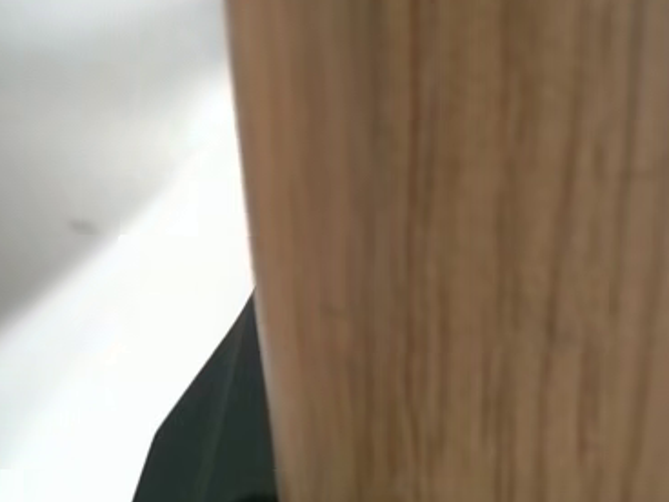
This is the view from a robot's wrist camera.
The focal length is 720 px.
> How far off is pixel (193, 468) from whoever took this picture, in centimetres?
6.7 cm
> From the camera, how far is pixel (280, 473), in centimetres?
5.9 cm
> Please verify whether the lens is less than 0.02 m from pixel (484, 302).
no
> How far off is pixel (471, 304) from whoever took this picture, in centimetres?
5.4 cm
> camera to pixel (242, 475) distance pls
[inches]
2.6 in
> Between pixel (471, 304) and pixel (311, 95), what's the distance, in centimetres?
1.9 cm
